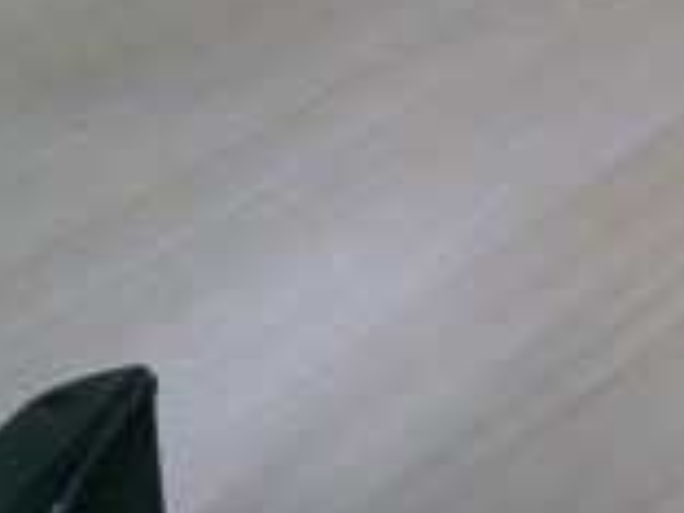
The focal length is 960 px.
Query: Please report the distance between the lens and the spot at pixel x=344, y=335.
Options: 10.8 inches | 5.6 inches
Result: 5.6 inches
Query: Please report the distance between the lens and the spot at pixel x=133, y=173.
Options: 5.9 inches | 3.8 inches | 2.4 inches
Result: 5.9 inches
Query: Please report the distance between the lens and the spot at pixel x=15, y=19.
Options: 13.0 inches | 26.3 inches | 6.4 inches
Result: 6.4 inches
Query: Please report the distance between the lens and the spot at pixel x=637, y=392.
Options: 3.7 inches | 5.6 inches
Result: 5.6 inches
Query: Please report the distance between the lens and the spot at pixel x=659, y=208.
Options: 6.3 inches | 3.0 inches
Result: 6.3 inches
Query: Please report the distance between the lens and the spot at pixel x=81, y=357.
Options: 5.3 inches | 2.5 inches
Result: 5.3 inches
